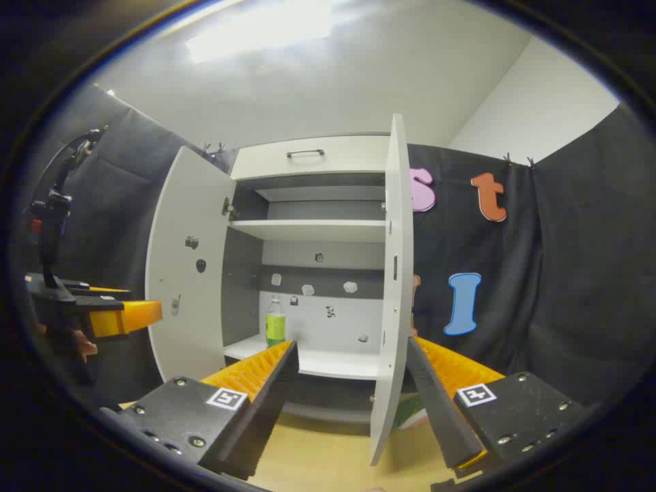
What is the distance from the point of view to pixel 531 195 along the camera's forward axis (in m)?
0.767

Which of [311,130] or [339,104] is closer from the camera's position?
[339,104]

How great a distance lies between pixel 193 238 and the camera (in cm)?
47.2

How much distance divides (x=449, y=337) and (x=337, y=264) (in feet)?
2.041

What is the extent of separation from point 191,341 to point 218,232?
0.345 meters

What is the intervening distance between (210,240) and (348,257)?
47.5 centimetres

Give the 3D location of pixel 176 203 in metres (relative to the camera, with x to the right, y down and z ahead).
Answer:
(-0.347, -0.109, 0.403)

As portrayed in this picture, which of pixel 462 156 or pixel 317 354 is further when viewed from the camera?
pixel 462 156

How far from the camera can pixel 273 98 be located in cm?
166.4

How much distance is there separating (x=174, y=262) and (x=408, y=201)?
1.604 ft

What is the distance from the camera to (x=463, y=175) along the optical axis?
87.3cm

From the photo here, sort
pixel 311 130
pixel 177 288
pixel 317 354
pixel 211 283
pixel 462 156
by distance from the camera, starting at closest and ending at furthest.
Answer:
pixel 177 288 → pixel 211 283 → pixel 317 354 → pixel 462 156 → pixel 311 130

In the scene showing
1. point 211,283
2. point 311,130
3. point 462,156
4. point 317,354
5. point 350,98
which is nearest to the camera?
point 211,283

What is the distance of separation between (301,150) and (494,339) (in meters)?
1.200

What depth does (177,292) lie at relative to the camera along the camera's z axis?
0.410m

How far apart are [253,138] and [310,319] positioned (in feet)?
7.947

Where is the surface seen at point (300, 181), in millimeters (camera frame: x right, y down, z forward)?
(-88, -226, 648)

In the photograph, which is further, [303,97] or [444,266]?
[303,97]

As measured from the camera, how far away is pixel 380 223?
532 millimetres

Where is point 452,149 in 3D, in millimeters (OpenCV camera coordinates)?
(642, -587, 917)

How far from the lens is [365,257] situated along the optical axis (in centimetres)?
77.8

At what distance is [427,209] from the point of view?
870mm

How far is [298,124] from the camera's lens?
2.015 metres
